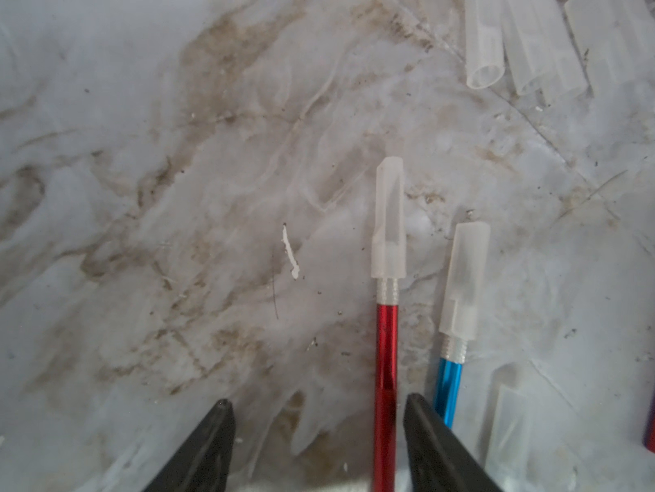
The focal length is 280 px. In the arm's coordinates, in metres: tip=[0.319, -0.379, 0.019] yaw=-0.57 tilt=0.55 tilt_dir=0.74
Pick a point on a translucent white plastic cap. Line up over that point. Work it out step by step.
Translucent white plastic cap: at (389, 241)
Where the gripper would land: (312, 403)
Gap right in the image: about 0.030 m
Gap up in the image: about 0.056 m
Image right, in the arm's axes = (cos(yaw), sin(yaw)) = (cos(-0.57), sin(-0.57)) = (0.842, -0.540)
Image up, in the arm's axes = (-sin(yaw), cos(yaw)) = (0.540, 0.842)
Move = gap right * image right + gap up * image up = 0.030 * (0.842, -0.540) + 0.056 * (0.540, 0.842) = (0.056, 0.031) m
Target = tip + move = (0.319, -0.379) + (0.056, 0.031) = (0.375, -0.348) m
Distance to move = sqrt(0.056^2 + 0.031^2) = 0.064 m
Lined up already (within 0.02 m)? 0.064 >= 0.02, so no
